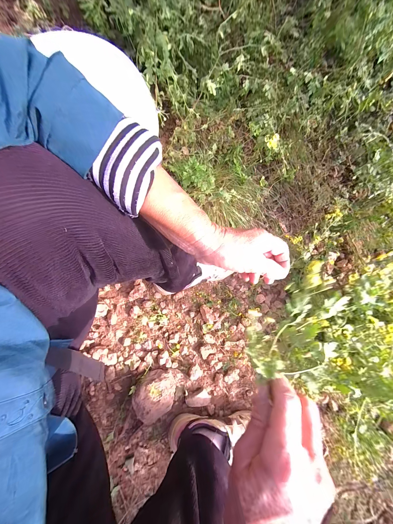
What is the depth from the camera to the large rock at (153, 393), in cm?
47.0
